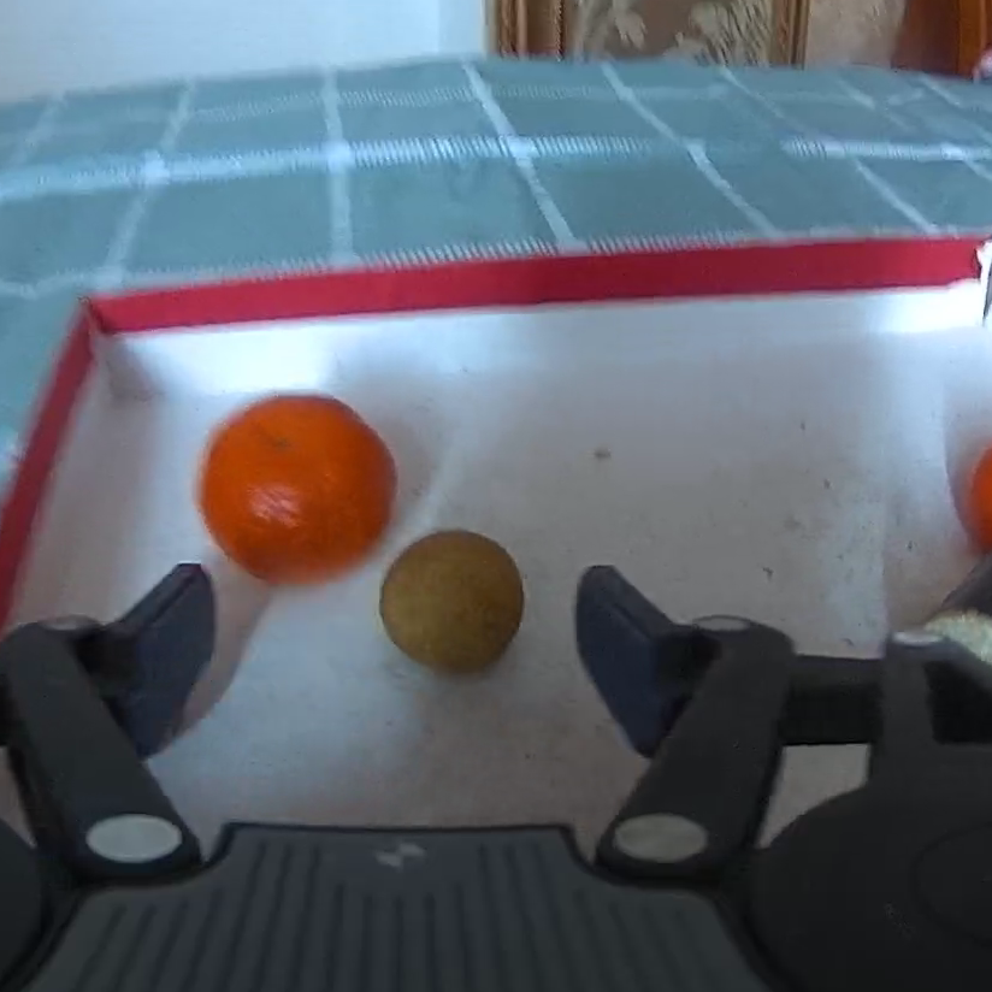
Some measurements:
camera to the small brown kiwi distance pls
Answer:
~169 mm
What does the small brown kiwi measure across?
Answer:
~28 mm
